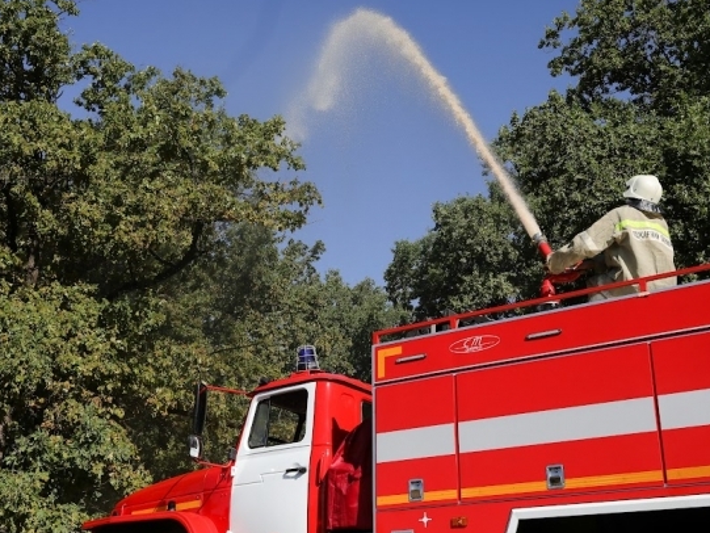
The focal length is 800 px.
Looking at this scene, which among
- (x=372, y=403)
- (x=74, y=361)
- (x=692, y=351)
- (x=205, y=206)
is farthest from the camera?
(x=205, y=206)

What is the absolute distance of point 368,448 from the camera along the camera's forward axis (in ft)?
23.1

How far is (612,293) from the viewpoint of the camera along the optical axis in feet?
20.9

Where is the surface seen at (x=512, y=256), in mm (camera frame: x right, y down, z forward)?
(5534, -346, 28203)

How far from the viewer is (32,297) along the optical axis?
50.0ft

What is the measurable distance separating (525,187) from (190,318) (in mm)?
13891

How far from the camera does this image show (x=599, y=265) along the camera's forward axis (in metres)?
6.91

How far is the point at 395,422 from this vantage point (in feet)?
21.3

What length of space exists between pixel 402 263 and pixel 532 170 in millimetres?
23535

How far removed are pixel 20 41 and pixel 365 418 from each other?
47.4 feet

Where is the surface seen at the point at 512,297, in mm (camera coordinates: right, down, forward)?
(5188, 1016, 26439)

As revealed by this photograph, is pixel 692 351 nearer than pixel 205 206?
Yes

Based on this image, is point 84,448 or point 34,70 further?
point 34,70

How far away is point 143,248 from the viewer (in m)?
17.3

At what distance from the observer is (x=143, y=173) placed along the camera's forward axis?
57.8 ft

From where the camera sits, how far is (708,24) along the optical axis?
61.2ft

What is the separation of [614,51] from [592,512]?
19.9 metres

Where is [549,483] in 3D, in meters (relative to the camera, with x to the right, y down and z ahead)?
(1.32, 1.48, 5.46)

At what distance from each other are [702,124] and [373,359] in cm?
1149

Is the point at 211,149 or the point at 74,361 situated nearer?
the point at 74,361

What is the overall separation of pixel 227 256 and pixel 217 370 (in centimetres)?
1176

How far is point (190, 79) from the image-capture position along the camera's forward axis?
24706 mm

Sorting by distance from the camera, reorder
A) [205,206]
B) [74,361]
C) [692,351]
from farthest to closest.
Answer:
[205,206] > [74,361] > [692,351]
